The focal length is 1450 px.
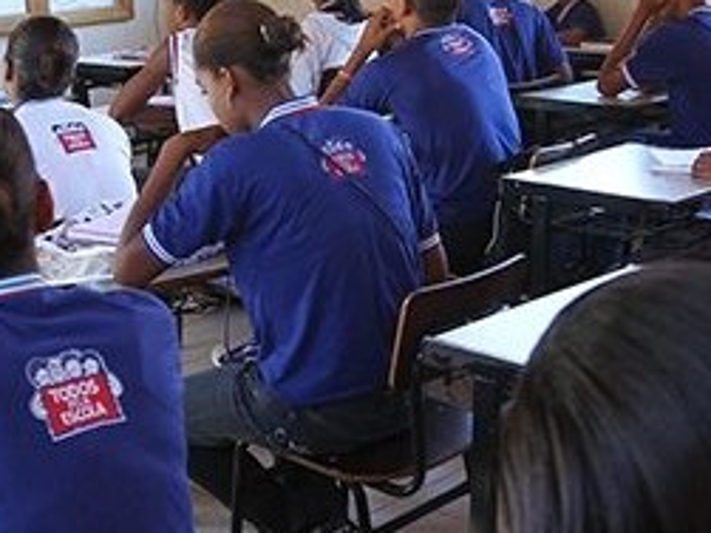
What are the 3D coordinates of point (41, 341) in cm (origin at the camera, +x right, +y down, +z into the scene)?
(-34, 8, 156)

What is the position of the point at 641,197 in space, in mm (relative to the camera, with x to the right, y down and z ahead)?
(678, -166, 3540)

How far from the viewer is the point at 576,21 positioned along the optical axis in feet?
23.9

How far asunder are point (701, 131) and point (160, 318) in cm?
347

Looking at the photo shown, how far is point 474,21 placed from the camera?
5.72 metres

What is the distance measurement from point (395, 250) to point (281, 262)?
0.22m

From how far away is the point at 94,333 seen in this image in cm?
161

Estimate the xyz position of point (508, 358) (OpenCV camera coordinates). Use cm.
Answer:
(24, 15, 233)

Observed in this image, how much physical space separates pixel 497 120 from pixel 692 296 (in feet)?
11.2

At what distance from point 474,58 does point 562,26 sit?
3.23 m

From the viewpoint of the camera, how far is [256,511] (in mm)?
2943

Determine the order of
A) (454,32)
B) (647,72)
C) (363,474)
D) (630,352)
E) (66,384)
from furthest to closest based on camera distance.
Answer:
(647,72)
(454,32)
(363,474)
(66,384)
(630,352)

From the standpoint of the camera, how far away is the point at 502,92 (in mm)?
4276

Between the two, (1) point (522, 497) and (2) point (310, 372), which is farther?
(2) point (310, 372)

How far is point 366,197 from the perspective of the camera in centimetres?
270

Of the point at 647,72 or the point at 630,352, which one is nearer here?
the point at 630,352

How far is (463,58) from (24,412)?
2.80m

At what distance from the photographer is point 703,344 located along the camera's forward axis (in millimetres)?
764

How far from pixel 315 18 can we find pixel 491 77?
1.41m

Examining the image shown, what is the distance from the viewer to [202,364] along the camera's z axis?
4.50 meters

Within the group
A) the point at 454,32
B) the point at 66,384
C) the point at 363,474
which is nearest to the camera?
the point at 66,384

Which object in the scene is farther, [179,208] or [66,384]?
[179,208]

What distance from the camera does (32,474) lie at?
60.1 inches
